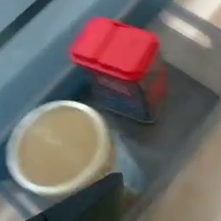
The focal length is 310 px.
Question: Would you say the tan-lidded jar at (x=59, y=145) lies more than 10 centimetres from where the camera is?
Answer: yes

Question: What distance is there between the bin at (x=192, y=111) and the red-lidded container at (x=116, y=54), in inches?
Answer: 4.0

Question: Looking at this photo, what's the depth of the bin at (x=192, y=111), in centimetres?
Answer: 30.1

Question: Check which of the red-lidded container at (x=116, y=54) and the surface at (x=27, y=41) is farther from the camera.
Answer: surface at (x=27, y=41)

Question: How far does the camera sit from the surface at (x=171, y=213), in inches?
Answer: 10.3

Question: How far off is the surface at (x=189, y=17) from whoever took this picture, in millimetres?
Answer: 257

